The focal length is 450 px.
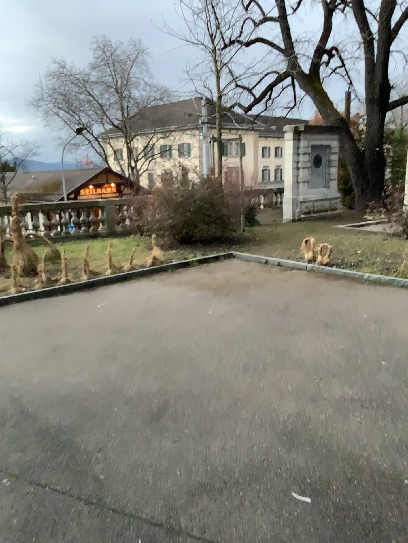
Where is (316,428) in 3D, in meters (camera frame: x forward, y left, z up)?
(2.70, -0.68, -0.97)

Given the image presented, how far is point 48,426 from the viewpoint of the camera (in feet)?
9.26

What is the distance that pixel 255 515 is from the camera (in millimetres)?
2031

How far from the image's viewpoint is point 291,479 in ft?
7.43

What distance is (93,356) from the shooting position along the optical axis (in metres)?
3.91

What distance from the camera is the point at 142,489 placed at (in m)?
2.22

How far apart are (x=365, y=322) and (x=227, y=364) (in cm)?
164

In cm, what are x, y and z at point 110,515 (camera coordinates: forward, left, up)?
(206, 42, -114)

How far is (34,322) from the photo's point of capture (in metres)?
4.89

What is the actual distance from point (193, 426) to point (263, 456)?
50cm

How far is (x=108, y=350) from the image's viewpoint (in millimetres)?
4047

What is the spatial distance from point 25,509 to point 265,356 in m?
2.18

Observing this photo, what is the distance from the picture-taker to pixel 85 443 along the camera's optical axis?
2627 millimetres

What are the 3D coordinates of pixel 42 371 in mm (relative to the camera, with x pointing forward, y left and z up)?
(3662, 1300, -857)

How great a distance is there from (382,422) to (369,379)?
58cm

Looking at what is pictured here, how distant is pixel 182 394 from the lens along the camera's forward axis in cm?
318
